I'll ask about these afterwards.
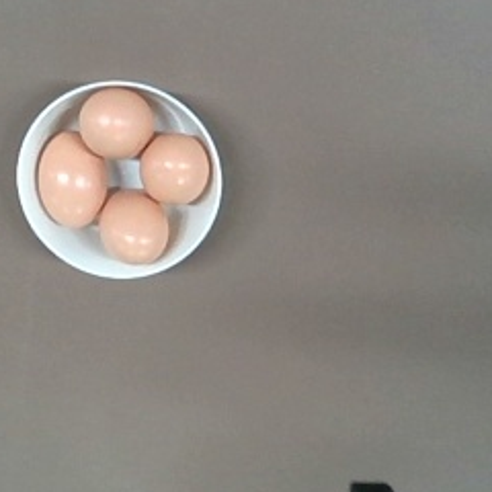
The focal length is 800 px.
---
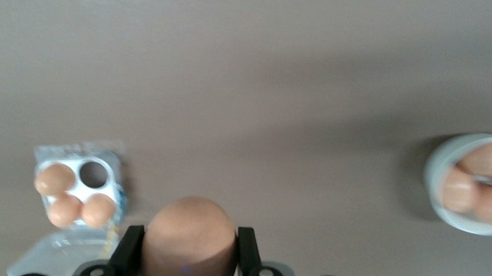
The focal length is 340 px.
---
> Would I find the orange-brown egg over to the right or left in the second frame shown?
Left
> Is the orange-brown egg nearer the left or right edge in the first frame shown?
Left
